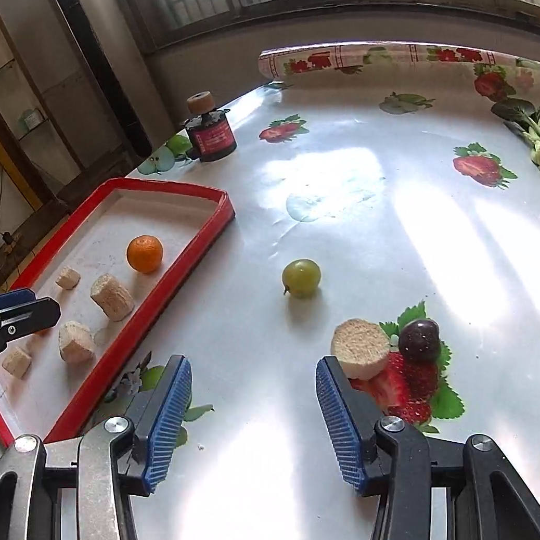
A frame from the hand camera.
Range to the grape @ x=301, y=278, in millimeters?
217 mm.
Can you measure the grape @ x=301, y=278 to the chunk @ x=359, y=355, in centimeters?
7.4 cm.
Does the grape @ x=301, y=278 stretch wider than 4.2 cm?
No.
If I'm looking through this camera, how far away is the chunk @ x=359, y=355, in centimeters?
16.1 cm.
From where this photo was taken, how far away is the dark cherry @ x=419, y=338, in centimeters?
16.0 cm.
